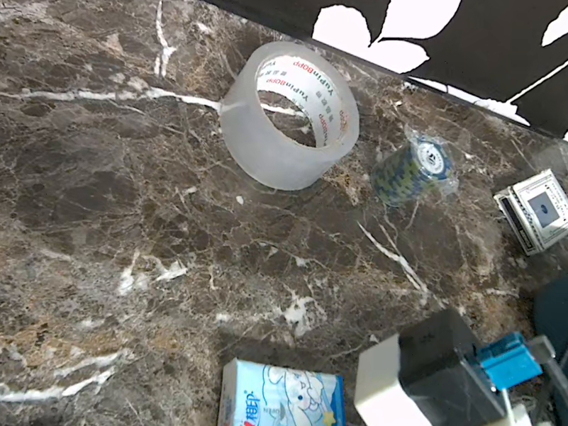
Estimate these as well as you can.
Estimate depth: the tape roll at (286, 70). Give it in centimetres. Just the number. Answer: 38.2
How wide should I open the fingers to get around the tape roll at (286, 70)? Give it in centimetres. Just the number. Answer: 10.7
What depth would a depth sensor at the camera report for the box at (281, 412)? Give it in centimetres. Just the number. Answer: 26.6
